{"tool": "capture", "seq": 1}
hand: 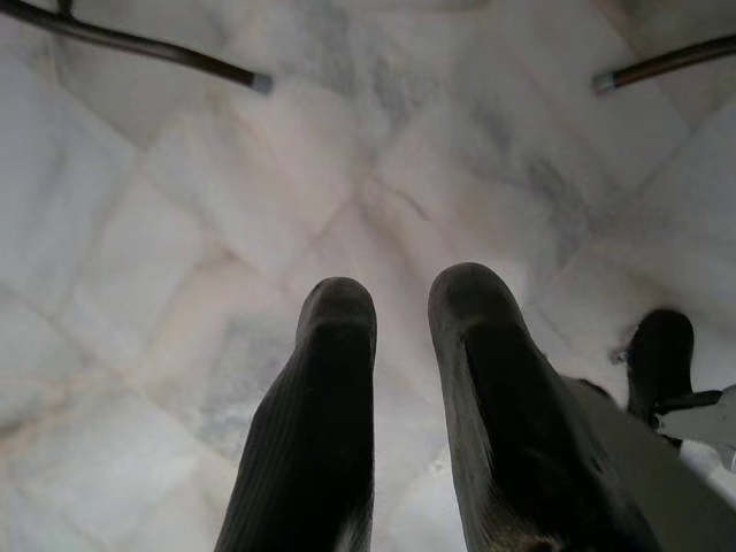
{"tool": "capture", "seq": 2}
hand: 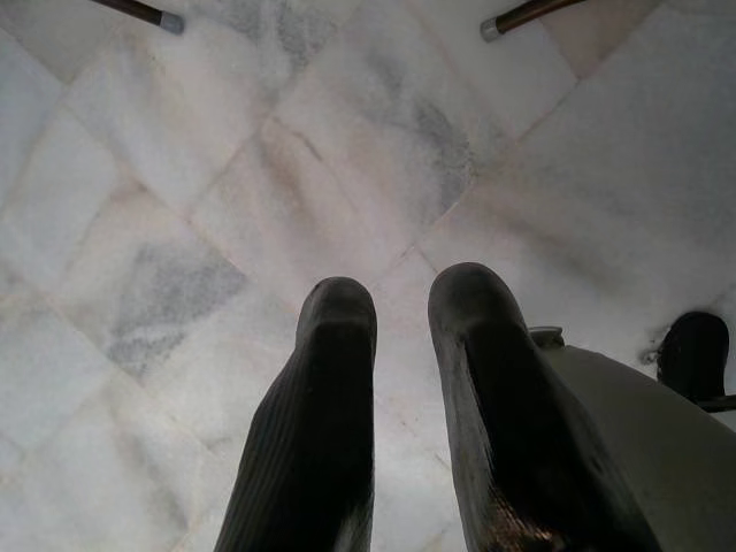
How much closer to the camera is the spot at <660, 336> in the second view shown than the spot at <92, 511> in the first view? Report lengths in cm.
9.7

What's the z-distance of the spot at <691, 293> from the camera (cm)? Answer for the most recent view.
60.4

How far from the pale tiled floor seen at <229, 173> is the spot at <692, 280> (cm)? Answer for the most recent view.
64.2

